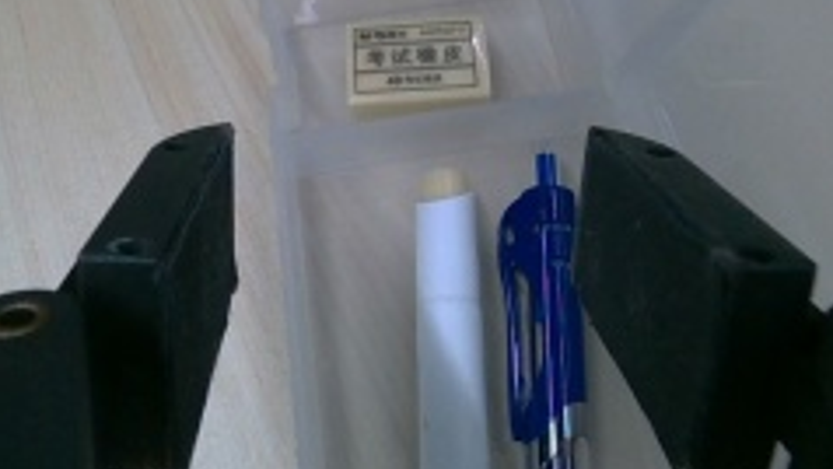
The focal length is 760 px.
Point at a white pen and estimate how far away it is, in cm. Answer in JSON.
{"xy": [449, 351], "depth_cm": 14.6}
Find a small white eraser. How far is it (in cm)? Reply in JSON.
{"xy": [418, 61], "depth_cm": 17.4}
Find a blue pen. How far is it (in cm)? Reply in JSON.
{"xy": [537, 320], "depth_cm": 14.8}
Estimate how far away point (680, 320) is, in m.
0.075
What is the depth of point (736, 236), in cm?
7.2
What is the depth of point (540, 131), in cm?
17.5
